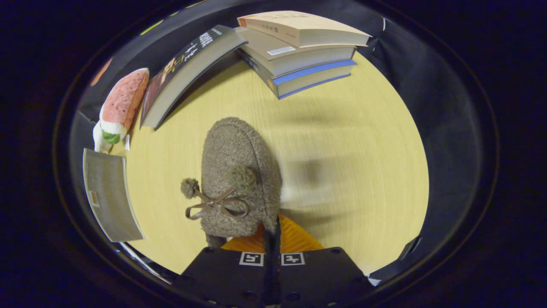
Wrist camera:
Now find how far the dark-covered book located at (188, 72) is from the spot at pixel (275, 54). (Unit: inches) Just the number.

5.4

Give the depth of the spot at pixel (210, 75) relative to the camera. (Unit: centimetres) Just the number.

22.4

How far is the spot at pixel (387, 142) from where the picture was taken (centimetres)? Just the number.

17.5

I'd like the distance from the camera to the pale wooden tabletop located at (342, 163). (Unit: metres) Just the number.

0.170

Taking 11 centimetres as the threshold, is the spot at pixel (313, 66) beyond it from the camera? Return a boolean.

True

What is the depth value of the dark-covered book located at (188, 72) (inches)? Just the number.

5.3

